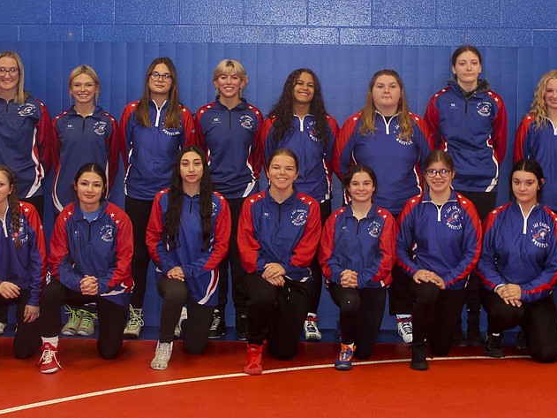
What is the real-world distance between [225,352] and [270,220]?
0.85 meters

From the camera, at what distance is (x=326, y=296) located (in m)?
6.02

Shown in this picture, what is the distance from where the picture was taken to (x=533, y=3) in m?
6.21

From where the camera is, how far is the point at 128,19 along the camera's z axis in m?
6.35

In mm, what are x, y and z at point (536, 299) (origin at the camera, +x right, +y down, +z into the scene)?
(1498, 523, 5096)

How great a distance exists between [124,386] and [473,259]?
207 cm

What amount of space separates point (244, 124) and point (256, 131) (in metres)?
0.09

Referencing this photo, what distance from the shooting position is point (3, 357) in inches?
200

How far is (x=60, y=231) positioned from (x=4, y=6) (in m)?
2.13

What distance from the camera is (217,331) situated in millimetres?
5580

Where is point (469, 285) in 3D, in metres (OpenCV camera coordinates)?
(1.14, 0.46, 5.27)

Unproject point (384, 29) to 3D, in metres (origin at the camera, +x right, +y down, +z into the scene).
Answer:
(0.76, -1.28, 6.29)

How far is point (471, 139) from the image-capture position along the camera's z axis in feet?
17.9

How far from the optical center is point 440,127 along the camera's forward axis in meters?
5.56

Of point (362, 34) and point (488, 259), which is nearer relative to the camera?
point (488, 259)

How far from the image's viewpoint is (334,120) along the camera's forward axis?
554cm

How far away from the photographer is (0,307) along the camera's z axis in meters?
5.58

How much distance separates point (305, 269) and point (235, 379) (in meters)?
0.82

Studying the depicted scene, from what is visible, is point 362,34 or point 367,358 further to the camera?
point 362,34

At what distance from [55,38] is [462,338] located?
11.5 ft

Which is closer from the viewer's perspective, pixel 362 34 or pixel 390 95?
pixel 390 95
